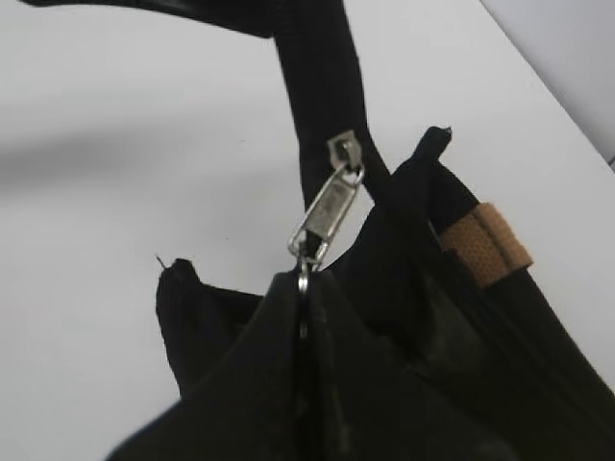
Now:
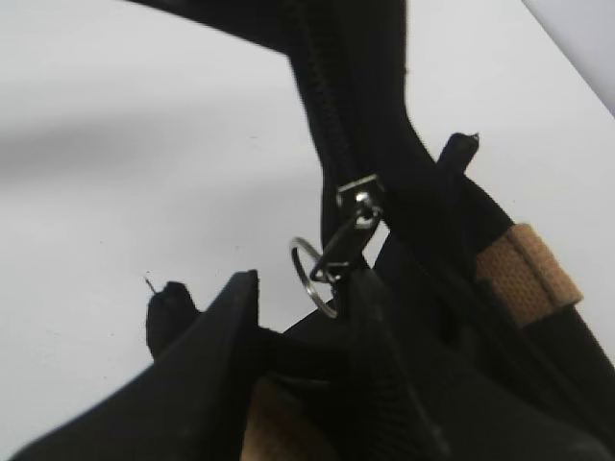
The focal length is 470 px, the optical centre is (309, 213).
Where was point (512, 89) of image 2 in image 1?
[496, 92]
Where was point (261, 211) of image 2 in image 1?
[265, 204]
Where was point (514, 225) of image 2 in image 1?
[479, 204]
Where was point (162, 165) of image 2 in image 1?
[173, 162]
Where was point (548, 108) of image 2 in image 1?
[529, 109]
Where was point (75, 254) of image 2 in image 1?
[95, 243]
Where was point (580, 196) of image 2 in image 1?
[557, 190]
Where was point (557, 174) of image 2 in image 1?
[536, 170]
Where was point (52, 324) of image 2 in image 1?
[75, 305]
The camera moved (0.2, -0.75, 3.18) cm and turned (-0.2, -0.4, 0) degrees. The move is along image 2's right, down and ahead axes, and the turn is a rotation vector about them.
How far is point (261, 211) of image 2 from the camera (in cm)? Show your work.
In image 1: (265, 204)
Lens distortion: small
Corrected for the turn = (265, 204) rotated by (0.2, 0.4, 0) degrees = (268, 202)
Disparity in y = 202 - 211 = -9 px, too small to triangulate
Depth ≈ 35.2 cm
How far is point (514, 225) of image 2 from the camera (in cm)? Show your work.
In image 1: (479, 204)
Lens distortion: small
Corrected for the turn = (479, 204) rotated by (0.2, 0.4, 0) degrees = (483, 202)
Disparity in x = 483 - 514 = -31 px
Pixels from centre = 483 - 309 = 174 px
Depth = (focal length * move right - pixels from centre * move ahead) / disparity = (470 * 0.2 - 174 * 3.18) / (-31) = (94 - 553.32) / (-31) = -459.32 / (-31) = 14.8 cm
